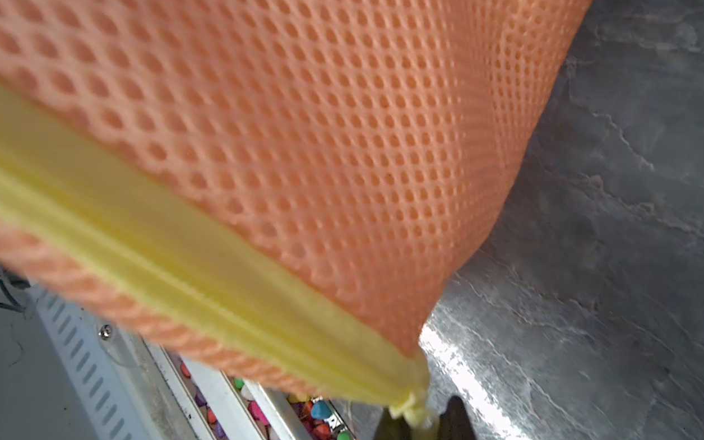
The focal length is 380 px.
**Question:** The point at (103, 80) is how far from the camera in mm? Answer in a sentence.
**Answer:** The point at (103, 80) appears at a camera distance of 52 mm.

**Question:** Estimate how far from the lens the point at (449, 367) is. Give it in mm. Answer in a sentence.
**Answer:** From the look of it, the point at (449, 367) is 185 mm from the camera.

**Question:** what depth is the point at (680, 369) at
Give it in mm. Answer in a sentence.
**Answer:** The point at (680, 369) appears at a camera distance of 137 mm.

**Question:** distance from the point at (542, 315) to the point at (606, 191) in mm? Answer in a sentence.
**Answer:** The distance of the point at (542, 315) from the point at (606, 191) is about 61 mm.

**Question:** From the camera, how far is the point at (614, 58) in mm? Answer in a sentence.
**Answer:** The distance between the lens and the point at (614, 58) is 153 mm.

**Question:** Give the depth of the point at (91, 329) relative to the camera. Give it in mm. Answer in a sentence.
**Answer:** Seen from the camera, the point at (91, 329) lies at a depth of 312 mm.

